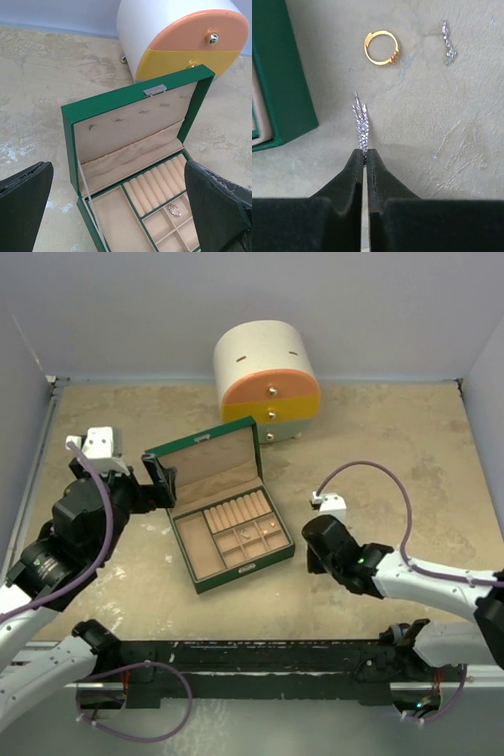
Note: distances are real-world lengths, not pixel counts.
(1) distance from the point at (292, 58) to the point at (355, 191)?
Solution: 0.104 metres.
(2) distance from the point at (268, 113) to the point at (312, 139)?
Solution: 0.063 metres.
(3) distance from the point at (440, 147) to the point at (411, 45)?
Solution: 0.069 metres.
